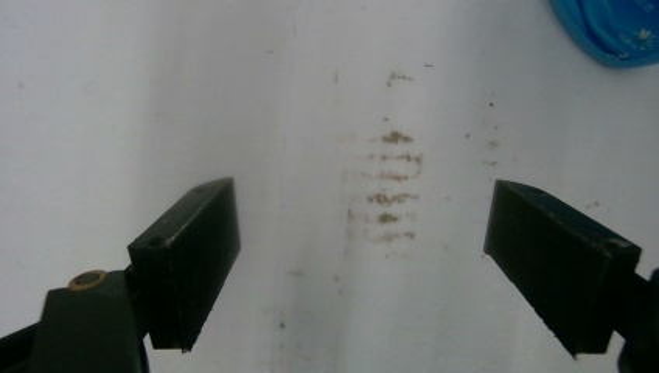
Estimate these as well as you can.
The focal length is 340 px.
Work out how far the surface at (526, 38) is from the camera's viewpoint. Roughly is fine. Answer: approx. 187 millimeters
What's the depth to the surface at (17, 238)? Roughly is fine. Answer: approx. 193 millimeters
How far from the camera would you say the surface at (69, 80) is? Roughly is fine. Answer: approx. 189 millimeters
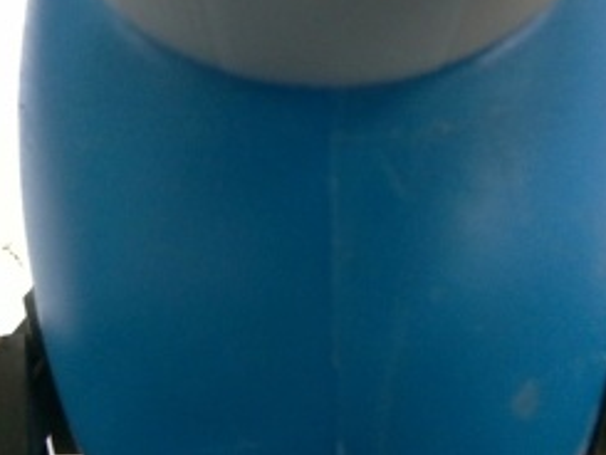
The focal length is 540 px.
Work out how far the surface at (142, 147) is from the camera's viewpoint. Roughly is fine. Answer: approx. 66 millimeters
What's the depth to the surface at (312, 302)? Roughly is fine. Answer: approx. 65 millimeters
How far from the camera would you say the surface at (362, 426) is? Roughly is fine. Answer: approx. 67 millimeters
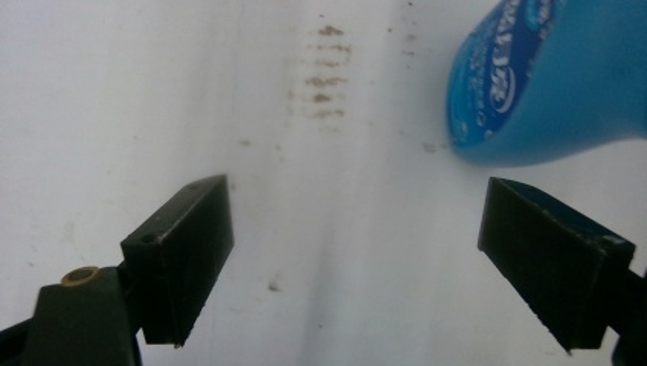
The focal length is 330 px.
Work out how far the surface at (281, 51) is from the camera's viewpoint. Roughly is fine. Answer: approx. 225 millimeters
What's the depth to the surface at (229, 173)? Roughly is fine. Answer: approx. 231 millimeters
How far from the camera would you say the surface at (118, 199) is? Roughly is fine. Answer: approx. 235 millimeters
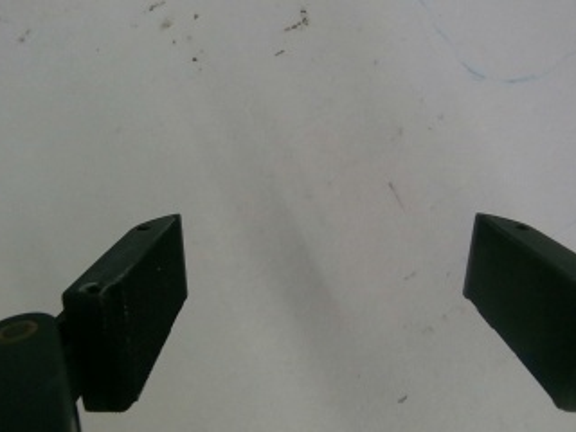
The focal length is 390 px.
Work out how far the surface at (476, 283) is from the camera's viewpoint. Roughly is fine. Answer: approx. 103 millimeters
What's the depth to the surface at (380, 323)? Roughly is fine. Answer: approx. 191 millimeters
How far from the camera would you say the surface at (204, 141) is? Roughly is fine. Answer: approx. 190 millimeters
